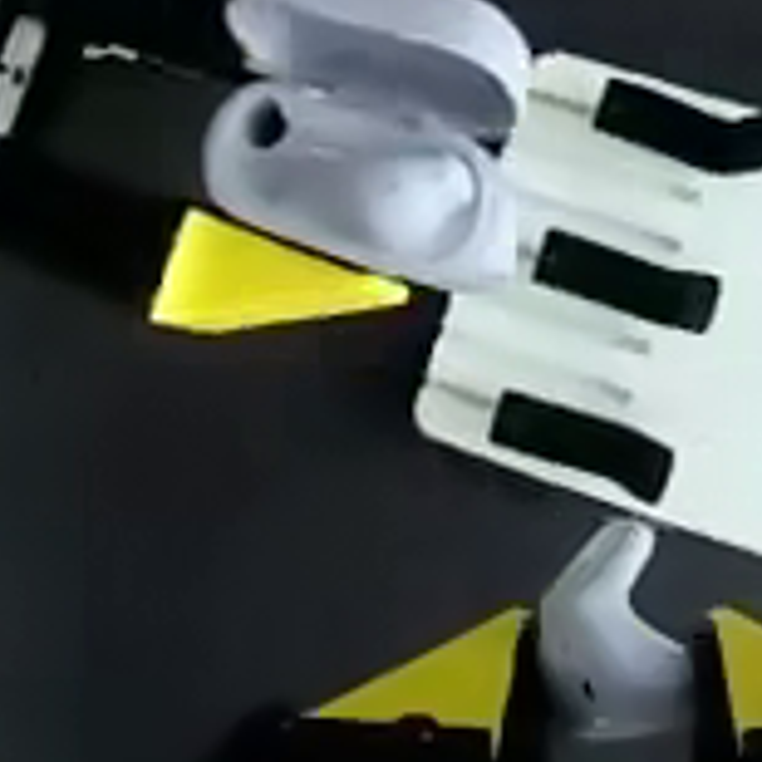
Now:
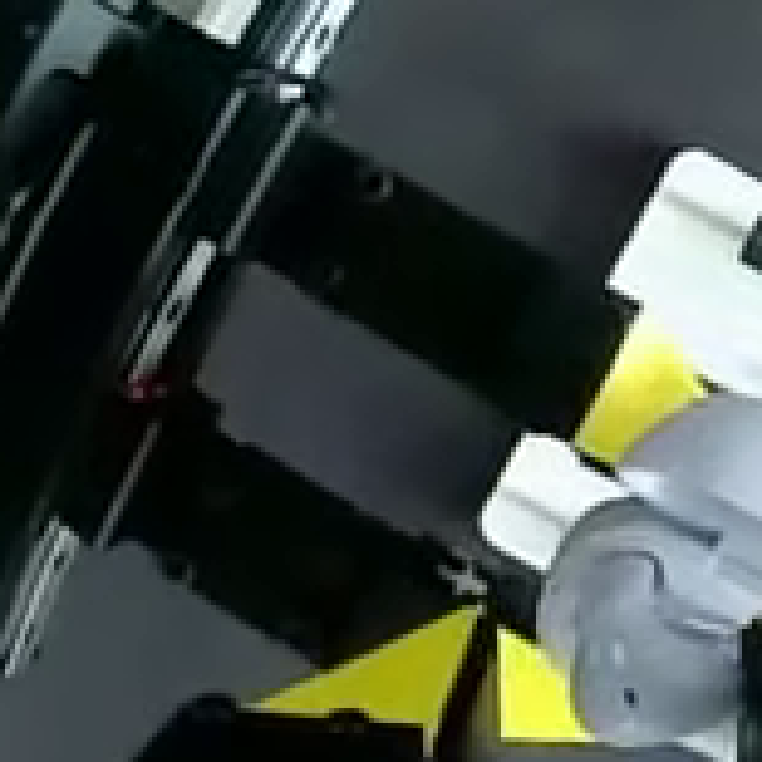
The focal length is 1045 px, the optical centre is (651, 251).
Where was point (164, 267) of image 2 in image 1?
[6, 36]
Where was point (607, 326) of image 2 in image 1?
moved
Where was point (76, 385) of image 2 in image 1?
out of view
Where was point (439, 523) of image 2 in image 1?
[381, 424]
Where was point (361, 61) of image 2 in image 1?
hidden
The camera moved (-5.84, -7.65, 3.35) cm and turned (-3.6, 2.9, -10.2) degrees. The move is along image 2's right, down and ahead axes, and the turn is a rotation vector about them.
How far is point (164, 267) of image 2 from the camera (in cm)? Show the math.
Match in image 1: (6, 36)
Lens distortion: too large to triangulate
Depth by eye: about 12.7 cm
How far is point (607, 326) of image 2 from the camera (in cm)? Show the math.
Match in image 1: it moved, so can't triangulate
Depth by eye: about 12.9 cm
